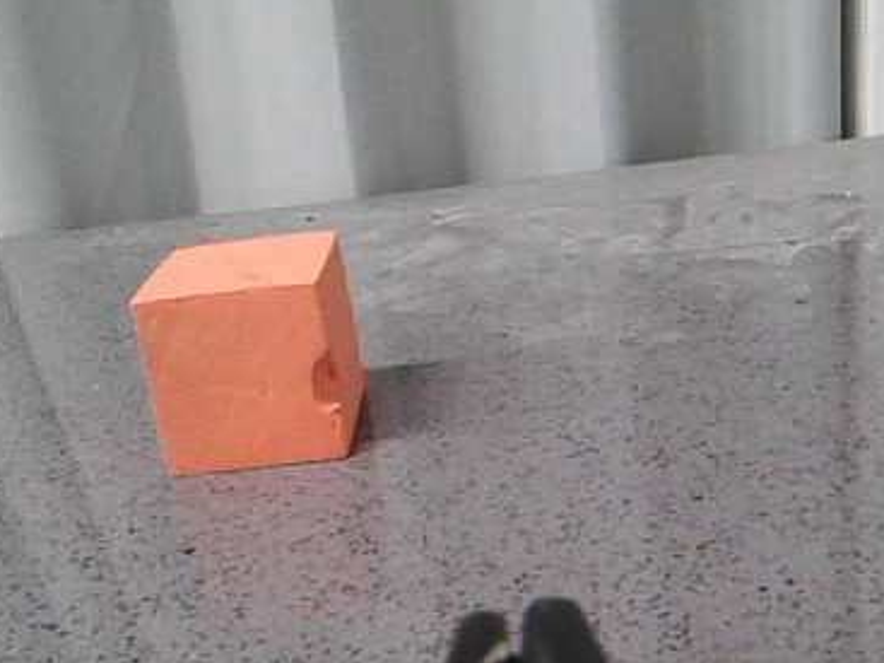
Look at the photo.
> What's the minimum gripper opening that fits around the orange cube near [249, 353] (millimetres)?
72 mm
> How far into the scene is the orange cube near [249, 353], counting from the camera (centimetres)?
37.7 cm
